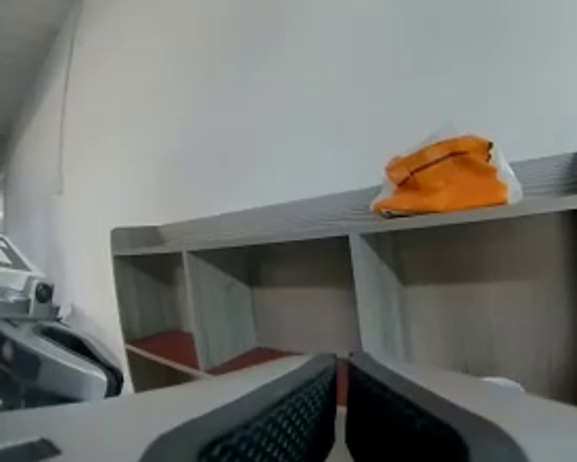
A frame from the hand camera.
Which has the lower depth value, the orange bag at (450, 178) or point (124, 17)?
The orange bag at (450, 178) is closer.
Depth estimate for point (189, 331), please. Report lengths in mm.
Its depth is about 748 mm.
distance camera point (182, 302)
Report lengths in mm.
Its depth is about 758 mm.
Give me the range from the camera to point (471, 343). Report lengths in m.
It's about 0.367 m away.
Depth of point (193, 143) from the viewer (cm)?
Its depth is about 71.1 cm.
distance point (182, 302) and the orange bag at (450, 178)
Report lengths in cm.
It comes to 66.3 cm.
